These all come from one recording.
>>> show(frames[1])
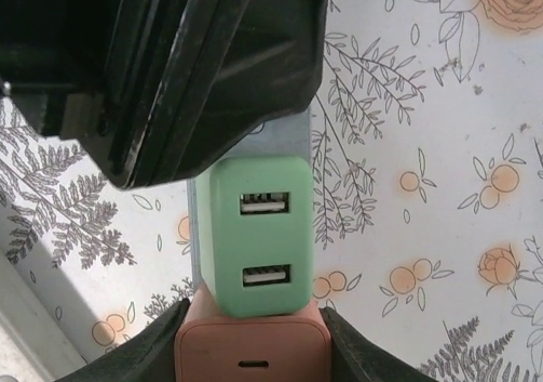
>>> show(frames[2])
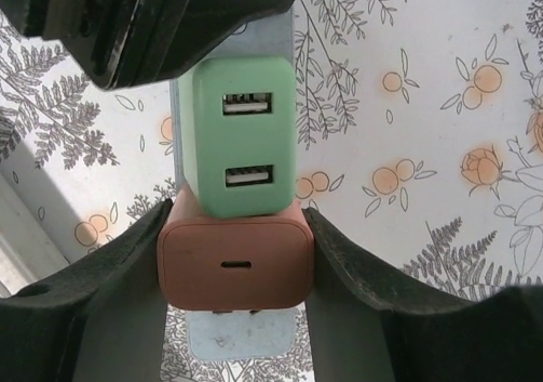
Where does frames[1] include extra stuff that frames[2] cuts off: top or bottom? Top
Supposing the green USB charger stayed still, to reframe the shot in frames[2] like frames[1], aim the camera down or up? Up
